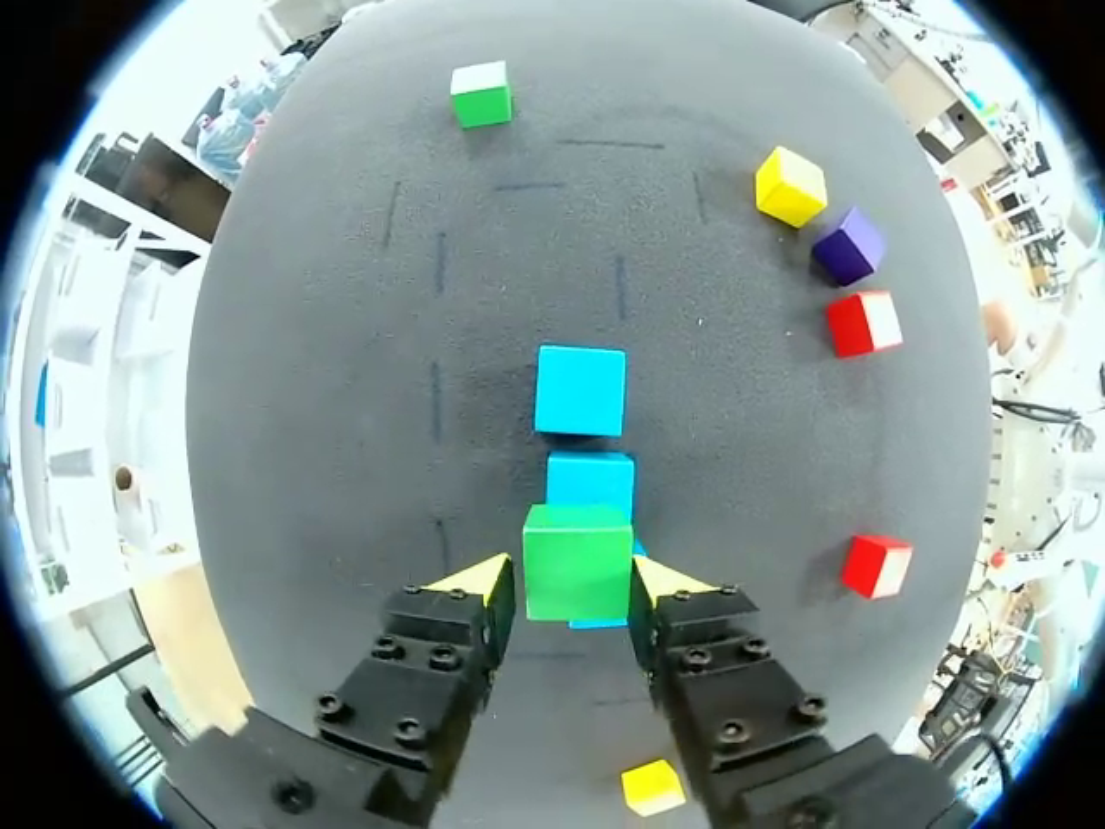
> How wide do my fingers need to spread to hold the blue cube at (580,380) in mm?
30
> what depth is the blue cube at (580,380) at
I need it in mm.
125
> Which has the larger depth value, the green cube at (577,548) or the yellow cube at (791,194)?
yellow cube
